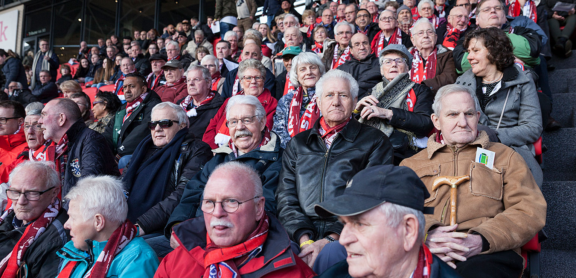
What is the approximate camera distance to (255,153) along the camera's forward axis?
9.64ft

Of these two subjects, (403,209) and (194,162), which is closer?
(403,209)

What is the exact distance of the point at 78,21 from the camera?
16.9 meters

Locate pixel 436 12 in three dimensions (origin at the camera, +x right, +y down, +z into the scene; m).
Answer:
(2.33, -1.98, 6.68)

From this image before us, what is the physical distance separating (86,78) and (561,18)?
1080 cm

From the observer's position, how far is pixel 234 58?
7512 millimetres

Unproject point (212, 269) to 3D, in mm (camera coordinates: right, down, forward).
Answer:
(-322, 562, 1819)

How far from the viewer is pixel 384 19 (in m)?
5.49

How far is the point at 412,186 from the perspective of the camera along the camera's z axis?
138cm

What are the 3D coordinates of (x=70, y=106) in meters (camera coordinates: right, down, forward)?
(-1.97, -0.29, 3.85)

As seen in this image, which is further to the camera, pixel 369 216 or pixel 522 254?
pixel 522 254

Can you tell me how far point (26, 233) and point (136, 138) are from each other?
2032 mm

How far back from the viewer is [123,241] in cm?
223

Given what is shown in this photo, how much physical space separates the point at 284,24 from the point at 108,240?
5.81 m

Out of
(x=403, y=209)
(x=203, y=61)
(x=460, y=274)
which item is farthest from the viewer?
(x=203, y=61)

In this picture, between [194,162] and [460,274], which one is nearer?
[460,274]

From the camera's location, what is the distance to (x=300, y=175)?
257cm

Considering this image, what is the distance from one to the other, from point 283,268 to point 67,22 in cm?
1838

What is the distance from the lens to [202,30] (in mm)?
10430

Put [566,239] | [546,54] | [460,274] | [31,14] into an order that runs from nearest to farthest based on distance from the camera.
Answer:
1. [460,274]
2. [566,239]
3. [546,54]
4. [31,14]

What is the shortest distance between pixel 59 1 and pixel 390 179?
767 inches

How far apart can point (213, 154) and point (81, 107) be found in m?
2.98

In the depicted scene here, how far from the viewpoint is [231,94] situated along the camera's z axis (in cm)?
547
